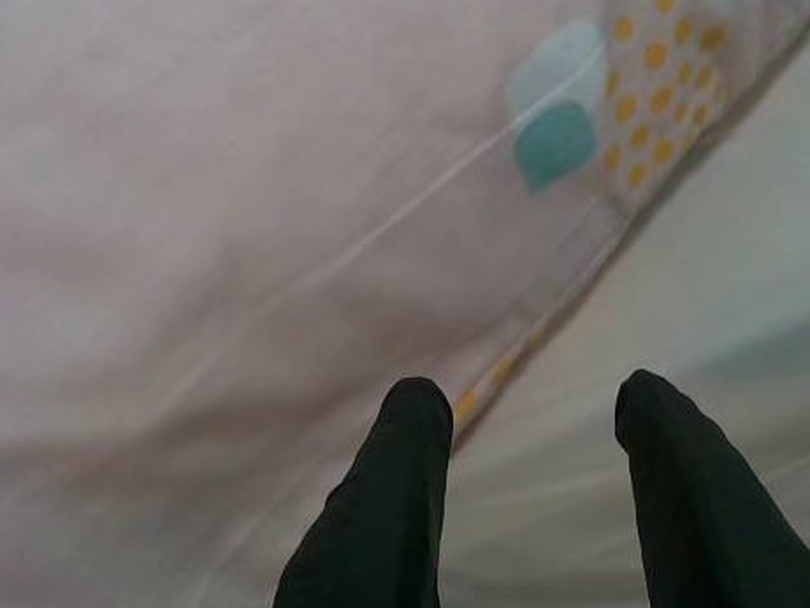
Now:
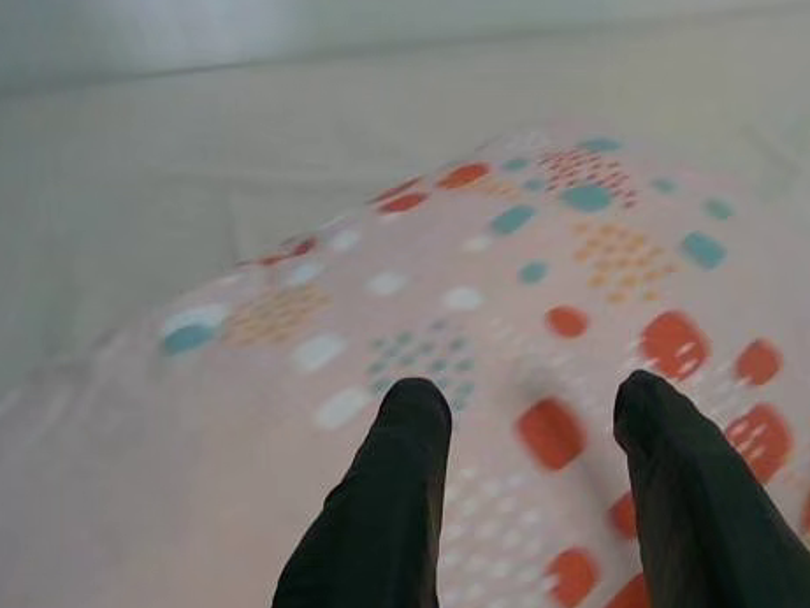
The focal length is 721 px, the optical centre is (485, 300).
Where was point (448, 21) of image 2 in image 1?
out of view
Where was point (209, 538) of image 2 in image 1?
out of view
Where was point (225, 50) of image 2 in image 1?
out of view
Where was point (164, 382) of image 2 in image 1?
out of view
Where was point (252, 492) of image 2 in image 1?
out of view
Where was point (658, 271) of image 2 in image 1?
out of view
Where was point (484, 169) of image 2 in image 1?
out of view
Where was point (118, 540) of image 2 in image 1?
out of view
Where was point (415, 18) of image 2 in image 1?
out of view
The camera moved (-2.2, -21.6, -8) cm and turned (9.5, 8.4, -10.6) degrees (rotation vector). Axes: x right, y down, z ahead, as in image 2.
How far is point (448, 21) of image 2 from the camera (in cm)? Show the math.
In image 1: out of view, so can't triangulate
Estimated depth ≈ 89.2 cm
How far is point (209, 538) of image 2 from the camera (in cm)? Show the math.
In image 1: out of view, so can't triangulate
Estimated depth ≈ 27.1 cm
